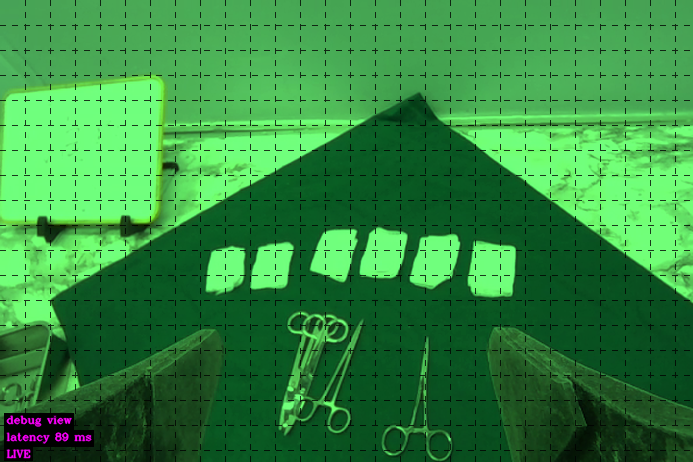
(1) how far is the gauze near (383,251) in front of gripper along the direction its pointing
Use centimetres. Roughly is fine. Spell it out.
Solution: Thirty centimetres
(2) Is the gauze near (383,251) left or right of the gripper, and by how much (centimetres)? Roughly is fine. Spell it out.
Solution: Right two centimetres
